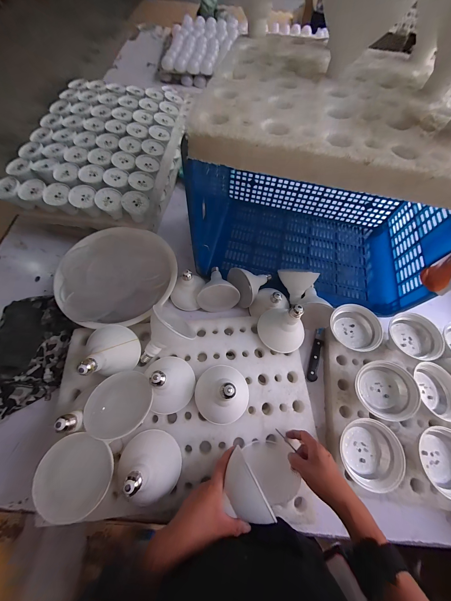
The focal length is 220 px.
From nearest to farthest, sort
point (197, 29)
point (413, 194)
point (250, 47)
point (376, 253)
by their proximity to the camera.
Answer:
1. point (413, 194)
2. point (250, 47)
3. point (376, 253)
4. point (197, 29)

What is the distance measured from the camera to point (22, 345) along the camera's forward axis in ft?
1.690

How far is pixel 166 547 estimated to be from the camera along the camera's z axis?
285 millimetres

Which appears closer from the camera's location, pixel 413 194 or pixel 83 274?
pixel 413 194

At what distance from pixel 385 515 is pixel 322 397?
0.802 feet

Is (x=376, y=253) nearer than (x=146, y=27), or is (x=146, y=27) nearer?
(x=376, y=253)

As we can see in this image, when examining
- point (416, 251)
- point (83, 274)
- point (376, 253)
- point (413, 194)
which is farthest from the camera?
point (376, 253)

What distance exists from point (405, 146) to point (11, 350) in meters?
0.808

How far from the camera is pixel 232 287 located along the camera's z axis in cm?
58.8

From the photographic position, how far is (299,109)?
0.853ft

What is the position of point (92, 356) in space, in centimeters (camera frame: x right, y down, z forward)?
(-24.2, 10.1, 39.2)

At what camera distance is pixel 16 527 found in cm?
94.5

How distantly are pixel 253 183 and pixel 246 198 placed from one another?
0.065m

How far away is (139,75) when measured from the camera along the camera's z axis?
109.2 cm

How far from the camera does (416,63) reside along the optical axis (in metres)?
0.355

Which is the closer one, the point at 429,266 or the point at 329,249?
the point at 429,266

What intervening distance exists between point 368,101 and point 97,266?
0.567m

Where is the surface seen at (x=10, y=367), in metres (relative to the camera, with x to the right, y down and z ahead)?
(-0.486, 0.151, 0.490)

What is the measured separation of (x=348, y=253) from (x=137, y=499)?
0.828 m

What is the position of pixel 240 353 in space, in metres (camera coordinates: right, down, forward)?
(0.037, 0.127, 0.519)

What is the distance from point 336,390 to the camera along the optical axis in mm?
535

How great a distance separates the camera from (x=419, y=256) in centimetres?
56.8

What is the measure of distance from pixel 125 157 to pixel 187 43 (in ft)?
3.454
